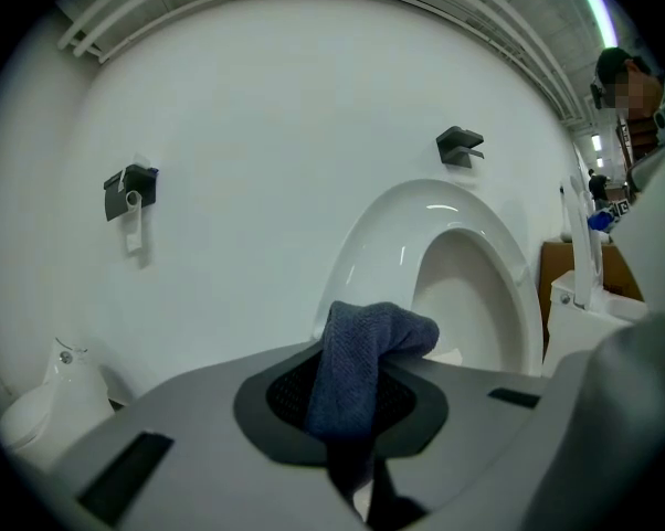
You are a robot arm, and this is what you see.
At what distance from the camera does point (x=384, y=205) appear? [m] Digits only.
0.164
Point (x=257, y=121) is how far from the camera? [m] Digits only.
0.367
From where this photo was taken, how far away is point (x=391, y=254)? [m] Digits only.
0.164
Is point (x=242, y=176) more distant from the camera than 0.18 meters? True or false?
true
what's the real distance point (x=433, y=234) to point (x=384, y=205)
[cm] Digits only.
6.6
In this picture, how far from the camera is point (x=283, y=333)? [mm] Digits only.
438
